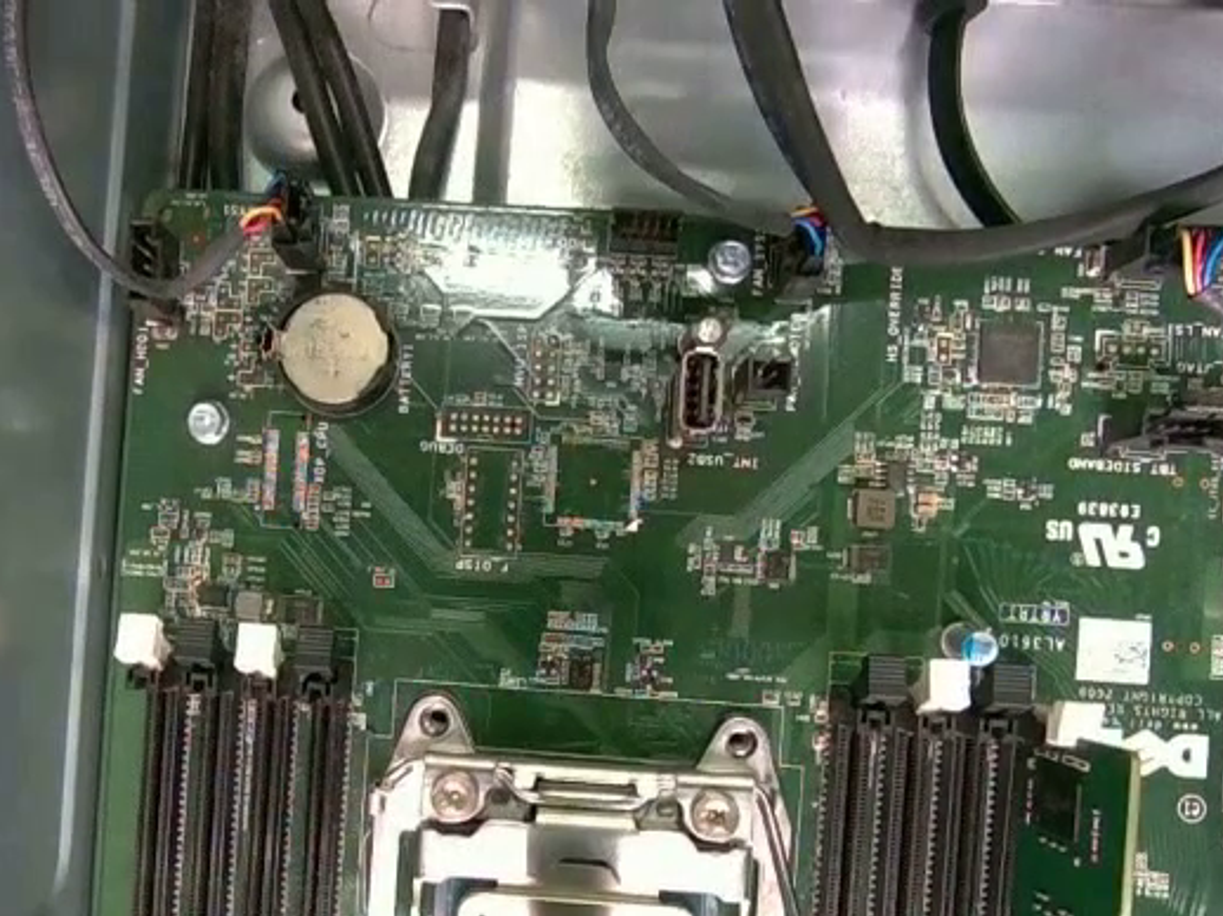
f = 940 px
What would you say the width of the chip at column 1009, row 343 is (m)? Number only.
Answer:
0.011
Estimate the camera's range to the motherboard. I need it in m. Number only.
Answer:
0.172
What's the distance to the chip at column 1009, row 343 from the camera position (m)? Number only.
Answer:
0.169
